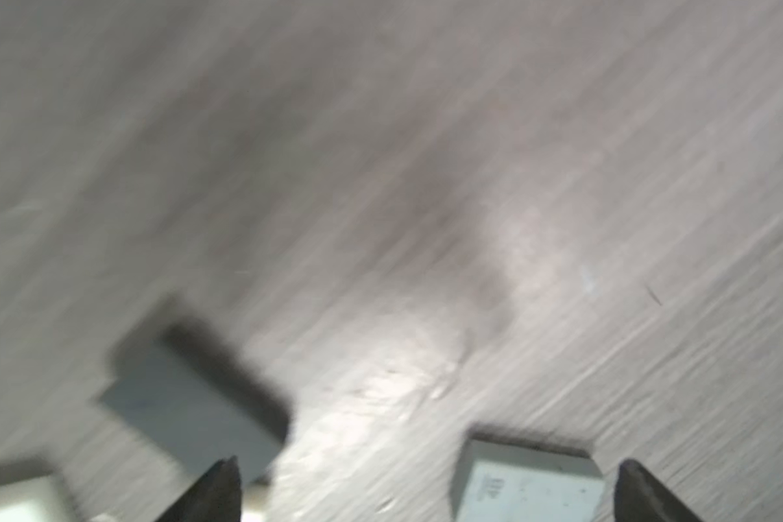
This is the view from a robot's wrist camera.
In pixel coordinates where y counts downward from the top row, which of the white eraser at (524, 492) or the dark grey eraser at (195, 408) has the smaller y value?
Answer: the dark grey eraser
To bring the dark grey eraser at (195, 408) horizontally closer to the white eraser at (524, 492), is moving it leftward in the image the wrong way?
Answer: yes
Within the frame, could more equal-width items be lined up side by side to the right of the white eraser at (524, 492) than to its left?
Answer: no
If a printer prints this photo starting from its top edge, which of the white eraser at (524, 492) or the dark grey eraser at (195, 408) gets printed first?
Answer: the dark grey eraser
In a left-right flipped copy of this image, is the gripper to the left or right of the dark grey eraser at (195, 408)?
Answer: left
